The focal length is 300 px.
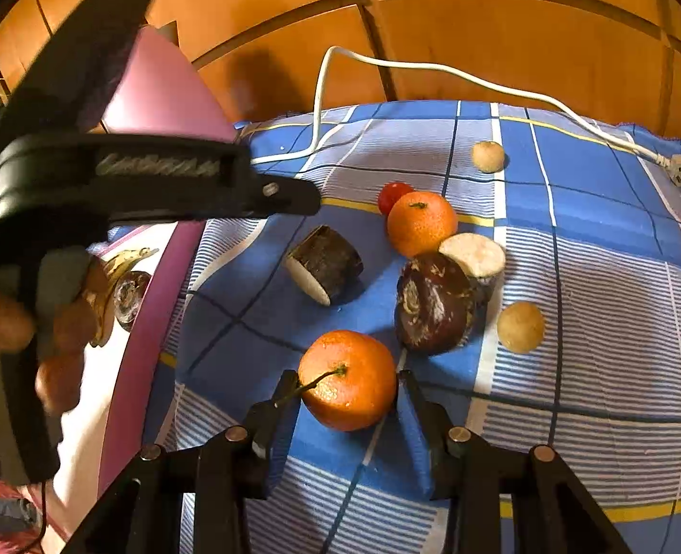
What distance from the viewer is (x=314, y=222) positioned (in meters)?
0.203

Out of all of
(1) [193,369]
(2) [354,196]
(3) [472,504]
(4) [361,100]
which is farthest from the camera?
(4) [361,100]

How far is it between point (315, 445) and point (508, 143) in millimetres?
260

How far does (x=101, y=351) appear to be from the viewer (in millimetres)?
196

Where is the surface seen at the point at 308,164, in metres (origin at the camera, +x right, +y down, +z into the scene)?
(-0.030, -0.105, 0.259)

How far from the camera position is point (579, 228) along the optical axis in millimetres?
138

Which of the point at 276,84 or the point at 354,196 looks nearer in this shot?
the point at 354,196

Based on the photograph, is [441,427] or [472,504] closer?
[472,504]

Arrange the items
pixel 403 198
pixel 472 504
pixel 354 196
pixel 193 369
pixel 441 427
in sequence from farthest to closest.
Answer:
pixel 354 196, pixel 403 198, pixel 193 369, pixel 441 427, pixel 472 504

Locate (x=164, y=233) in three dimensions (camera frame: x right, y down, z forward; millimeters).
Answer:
(-176, -46, 254)

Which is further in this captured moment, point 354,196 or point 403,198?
point 354,196

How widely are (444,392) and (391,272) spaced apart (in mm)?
72

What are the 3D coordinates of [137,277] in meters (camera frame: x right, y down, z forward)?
(-0.154, -0.003, 0.185)

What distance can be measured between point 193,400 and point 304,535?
0.253 feet

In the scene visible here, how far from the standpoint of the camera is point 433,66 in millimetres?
231

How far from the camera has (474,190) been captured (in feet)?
0.605

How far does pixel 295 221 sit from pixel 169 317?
0.378 feet

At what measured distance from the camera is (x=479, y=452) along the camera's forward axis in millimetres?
63

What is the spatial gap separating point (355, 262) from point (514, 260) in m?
0.088

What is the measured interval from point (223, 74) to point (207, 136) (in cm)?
17.5

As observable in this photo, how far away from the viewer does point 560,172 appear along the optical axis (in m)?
0.169

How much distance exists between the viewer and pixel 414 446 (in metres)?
0.077

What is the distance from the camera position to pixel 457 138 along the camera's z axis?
8.97 inches
